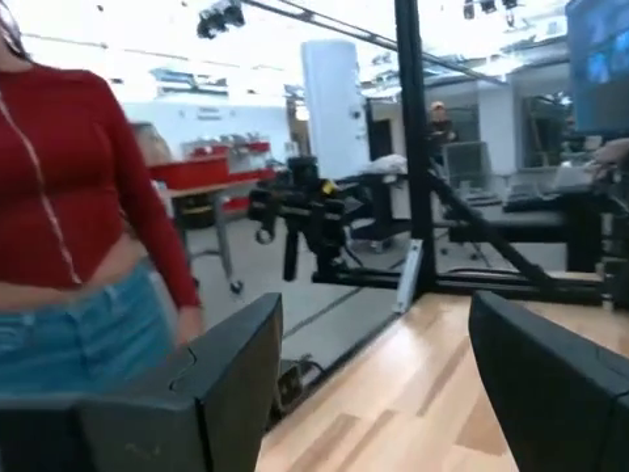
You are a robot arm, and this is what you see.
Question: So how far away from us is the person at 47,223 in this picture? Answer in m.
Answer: It's roughly 0.758 m from the lens.

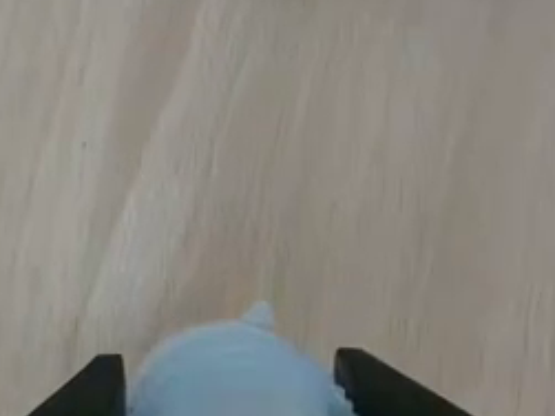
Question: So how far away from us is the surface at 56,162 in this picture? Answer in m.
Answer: It's roughly 0.153 m from the lens.

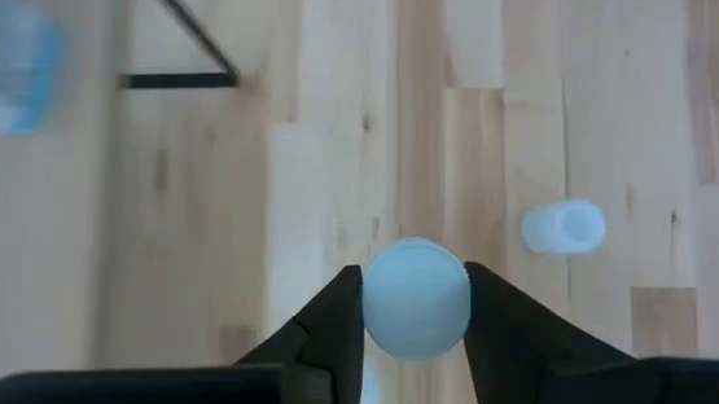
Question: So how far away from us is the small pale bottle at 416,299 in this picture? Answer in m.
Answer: It's roughly 0.092 m from the lens.

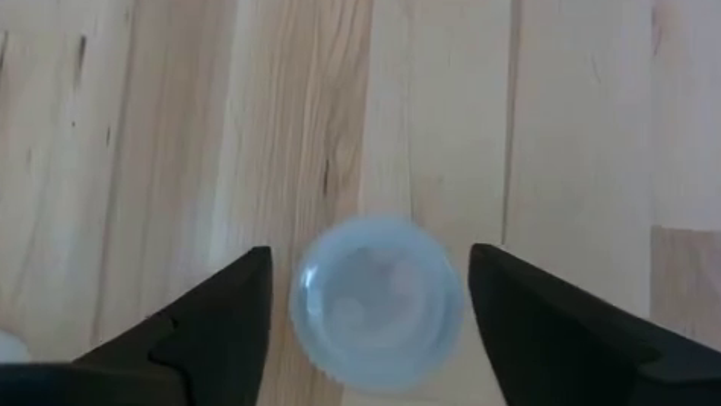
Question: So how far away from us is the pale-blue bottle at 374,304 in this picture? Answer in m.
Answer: It's roughly 0.139 m from the lens.

